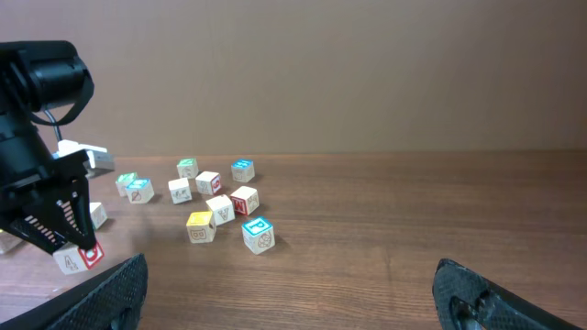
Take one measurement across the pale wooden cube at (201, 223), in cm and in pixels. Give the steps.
True size: about 4.0 cm
Edges: (201, 212), (201, 242)
Size in pixels = 242 - 212 = 30 px
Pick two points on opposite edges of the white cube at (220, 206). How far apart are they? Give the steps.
True size: about 3.7 cm
Edges: (217, 197), (226, 221)
Size in pixels = sqrt((226 - 217)^2 + (221 - 197)^2) = 26 px
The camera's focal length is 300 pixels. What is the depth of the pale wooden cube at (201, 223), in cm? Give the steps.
Distance = focal length * true size / size in pixels = 300 * 4.0 / 30 = 40.0 cm
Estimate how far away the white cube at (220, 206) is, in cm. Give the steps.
Distance = focal length * true size / size in pixels = 300 * 3.7 / 26 = 42.7 cm
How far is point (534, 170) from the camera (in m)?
0.508
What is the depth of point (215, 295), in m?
0.316
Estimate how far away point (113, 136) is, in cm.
67.6
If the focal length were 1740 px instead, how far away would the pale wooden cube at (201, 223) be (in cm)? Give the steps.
Distance = focal length * true size / size in pixels = 1740 * 4.0 / 30 = 232.0 cm
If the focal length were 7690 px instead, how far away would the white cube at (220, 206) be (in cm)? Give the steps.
Distance = focal length * true size / size in pixels = 7690 * 3.7 / 26 = 1094.3 cm
